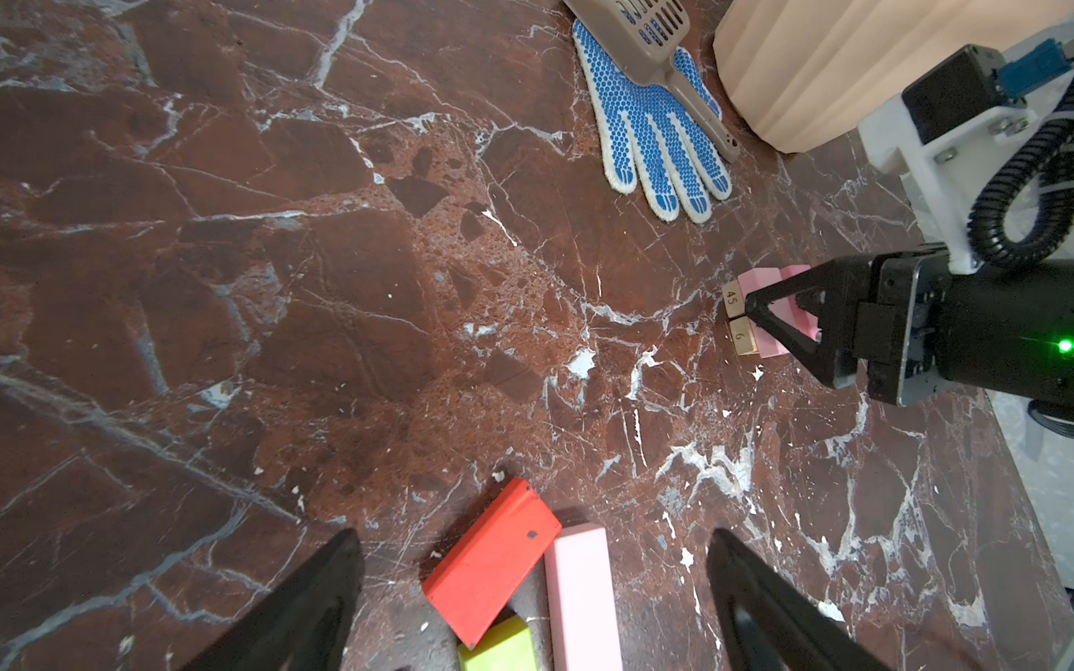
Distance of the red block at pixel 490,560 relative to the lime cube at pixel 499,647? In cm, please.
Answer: 3.1
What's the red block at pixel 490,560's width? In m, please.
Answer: 0.033
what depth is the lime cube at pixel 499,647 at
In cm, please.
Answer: 15.8
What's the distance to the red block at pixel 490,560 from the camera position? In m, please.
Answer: 0.165
